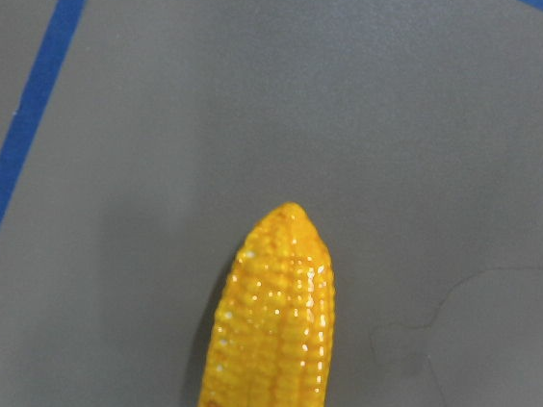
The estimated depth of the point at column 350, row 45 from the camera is 16.6 centimeters.
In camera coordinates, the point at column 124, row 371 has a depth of 17.6 centimeters.
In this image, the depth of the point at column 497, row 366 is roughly 18.0 centimeters.
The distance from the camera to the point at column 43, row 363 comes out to 17.5 centimeters.
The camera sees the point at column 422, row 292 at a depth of 17.6 centimeters.
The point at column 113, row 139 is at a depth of 16.7 centimeters.
